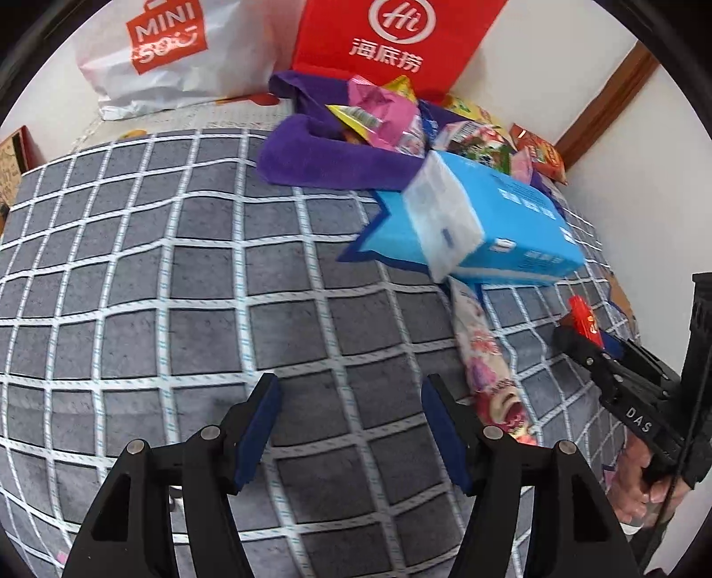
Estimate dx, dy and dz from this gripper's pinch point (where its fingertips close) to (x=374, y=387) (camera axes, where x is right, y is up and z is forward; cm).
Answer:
(1.2, -0.4, 0.0)

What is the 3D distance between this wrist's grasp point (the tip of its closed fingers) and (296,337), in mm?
34

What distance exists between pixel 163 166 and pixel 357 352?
0.199m

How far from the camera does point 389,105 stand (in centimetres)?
18.1

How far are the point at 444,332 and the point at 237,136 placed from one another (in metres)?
0.224

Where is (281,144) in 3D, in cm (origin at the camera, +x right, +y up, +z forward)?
(-4.8, 11.4, 16.0)

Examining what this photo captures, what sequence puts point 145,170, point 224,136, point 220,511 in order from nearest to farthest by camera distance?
point 220,511
point 145,170
point 224,136

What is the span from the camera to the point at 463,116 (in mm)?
326

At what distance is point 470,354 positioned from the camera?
14.8cm

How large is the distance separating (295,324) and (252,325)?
2.2cm

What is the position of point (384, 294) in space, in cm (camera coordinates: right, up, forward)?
(2.0, 0.9, 16.0)

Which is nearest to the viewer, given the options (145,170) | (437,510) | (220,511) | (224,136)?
(220,511)

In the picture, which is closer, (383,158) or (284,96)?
(383,158)

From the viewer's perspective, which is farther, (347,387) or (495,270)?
(495,270)

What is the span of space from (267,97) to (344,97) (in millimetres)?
97

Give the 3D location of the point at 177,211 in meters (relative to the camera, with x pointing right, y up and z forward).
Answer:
(-0.111, 0.063, 0.141)

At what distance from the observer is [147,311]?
11.2 centimetres

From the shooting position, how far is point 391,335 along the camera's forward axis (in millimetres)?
149

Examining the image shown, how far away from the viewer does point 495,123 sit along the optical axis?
0.380m

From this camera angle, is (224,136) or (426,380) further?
(224,136)

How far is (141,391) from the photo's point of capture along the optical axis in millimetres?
95

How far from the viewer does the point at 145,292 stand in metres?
0.115

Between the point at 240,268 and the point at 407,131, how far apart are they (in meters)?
0.173

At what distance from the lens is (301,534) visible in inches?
3.44

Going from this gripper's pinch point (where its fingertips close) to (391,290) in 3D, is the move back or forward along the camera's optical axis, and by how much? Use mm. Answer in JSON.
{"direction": "forward", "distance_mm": 32}

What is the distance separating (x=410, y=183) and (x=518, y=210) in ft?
0.289

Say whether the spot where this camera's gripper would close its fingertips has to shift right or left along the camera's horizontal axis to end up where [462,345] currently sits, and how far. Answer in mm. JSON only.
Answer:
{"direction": "right", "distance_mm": 67}
